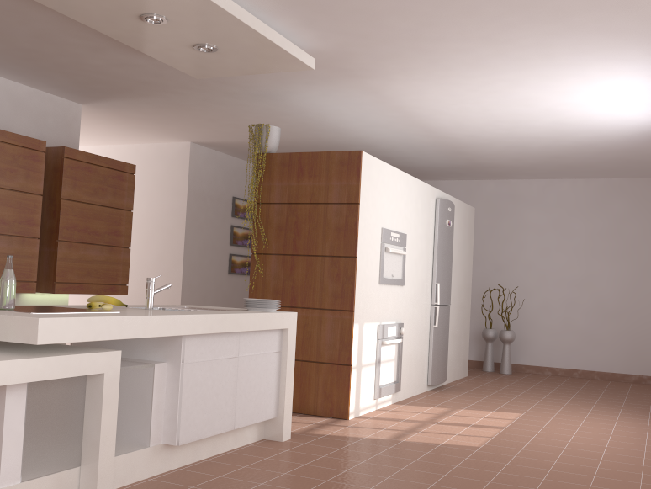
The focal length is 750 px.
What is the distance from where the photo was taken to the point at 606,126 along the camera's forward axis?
6.55m

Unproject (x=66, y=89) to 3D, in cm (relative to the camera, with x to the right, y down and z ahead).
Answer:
(-217, -129, 625)

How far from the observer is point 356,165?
5.59 metres

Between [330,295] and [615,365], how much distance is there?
5.09 meters

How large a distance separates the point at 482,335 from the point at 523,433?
4.27m

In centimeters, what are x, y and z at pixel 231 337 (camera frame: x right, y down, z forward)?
(-52, 51, 410)

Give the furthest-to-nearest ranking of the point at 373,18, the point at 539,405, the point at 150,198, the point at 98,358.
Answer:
the point at 150,198 > the point at 539,405 > the point at 373,18 > the point at 98,358

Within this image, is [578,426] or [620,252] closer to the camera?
[578,426]

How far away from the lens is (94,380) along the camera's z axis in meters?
3.19

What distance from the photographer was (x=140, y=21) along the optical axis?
408 centimetres

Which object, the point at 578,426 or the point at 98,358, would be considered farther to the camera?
the point at 578,426

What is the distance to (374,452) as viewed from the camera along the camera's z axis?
4.43 meters

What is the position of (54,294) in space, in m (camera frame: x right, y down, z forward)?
(-2.37, 0.44, 6.51)

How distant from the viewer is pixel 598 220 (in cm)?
932

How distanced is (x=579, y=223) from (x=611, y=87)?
4.33 metres

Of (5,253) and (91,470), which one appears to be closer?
(91,470)

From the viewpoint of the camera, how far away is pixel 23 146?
5710 mm

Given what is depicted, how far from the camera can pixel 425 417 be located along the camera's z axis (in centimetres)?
578

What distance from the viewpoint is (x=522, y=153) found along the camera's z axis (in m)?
7.98

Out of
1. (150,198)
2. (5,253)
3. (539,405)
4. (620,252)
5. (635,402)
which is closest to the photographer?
(5,253)

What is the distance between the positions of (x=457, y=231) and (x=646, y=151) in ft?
6.80

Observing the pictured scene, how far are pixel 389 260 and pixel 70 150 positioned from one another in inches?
110

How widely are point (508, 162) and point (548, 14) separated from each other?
4641 mm
